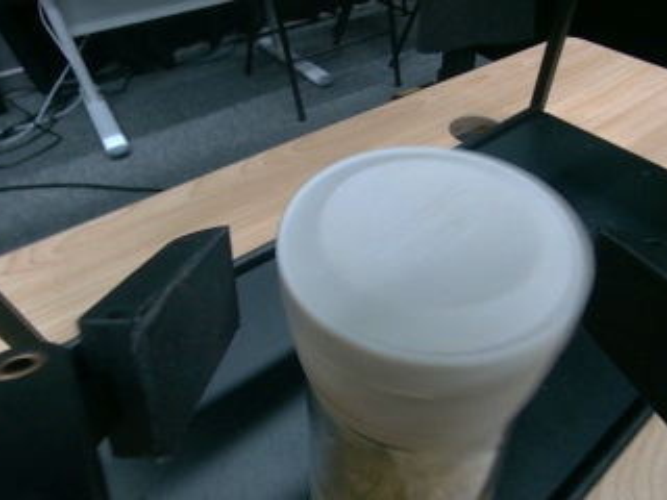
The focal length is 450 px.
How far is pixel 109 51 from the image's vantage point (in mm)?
2249

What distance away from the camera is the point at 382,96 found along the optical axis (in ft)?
6.733

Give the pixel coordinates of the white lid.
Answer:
[434, 255]

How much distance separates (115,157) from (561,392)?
78.83 inches

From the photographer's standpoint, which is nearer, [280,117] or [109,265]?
[109,265]

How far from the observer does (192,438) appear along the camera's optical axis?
20.1 centimetres

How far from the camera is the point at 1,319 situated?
206mm

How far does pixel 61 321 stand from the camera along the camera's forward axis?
0.276 m

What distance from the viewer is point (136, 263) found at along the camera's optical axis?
0.304 meters

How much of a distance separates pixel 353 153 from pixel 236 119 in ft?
5.884

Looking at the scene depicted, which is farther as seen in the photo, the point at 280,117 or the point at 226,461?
the point at 280,117

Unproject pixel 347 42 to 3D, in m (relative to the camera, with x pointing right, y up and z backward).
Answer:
(0.079, 1.136, -2.474)

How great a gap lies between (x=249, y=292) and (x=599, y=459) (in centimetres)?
18.7

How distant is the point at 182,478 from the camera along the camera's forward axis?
7.44 inches

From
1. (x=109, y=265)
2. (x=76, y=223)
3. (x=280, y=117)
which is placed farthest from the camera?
(x=280, y=117)

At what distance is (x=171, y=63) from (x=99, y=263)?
7.991ft

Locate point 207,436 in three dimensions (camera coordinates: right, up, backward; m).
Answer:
(-0.054, -0.081, -0.201)

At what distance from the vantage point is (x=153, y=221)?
0.334 m
